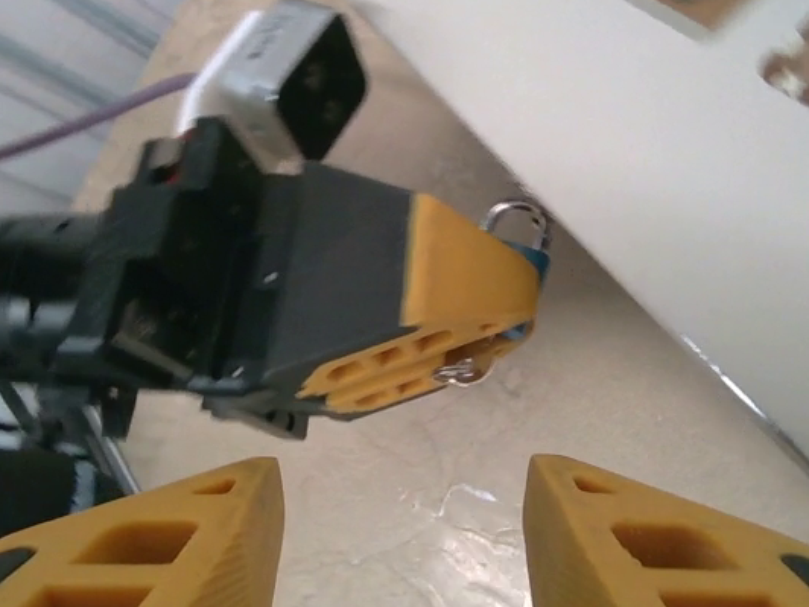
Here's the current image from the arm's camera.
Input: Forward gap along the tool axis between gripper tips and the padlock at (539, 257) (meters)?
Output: Along the tool axis, the padlock at (539, 257) sits beyond the tool tip by 0.088 m.
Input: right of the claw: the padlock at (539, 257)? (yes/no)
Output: Yes.
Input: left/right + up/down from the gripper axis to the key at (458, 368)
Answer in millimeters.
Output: Aligning the claw with the key at (458, 368) in the gripper's own frame takes 15 mm to the right and 28 mm down.
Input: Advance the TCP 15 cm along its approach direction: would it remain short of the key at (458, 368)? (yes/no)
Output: No.
